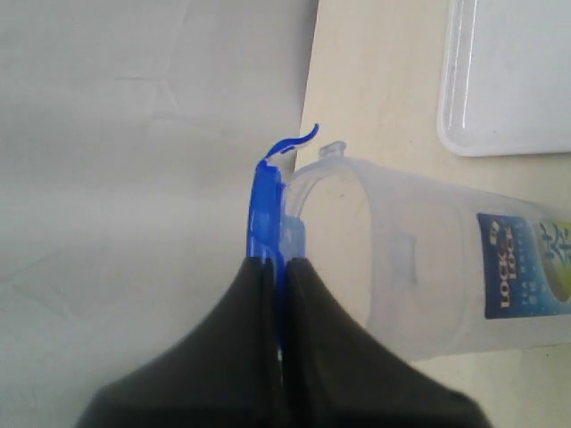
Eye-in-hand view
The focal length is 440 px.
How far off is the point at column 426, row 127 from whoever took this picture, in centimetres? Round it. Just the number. 36
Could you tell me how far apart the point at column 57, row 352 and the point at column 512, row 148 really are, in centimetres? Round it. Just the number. 48
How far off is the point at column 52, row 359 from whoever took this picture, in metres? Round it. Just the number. 0.48
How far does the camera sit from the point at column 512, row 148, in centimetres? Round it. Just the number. 28
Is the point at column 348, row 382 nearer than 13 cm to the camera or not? Yes.
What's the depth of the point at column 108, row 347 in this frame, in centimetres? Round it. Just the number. 50
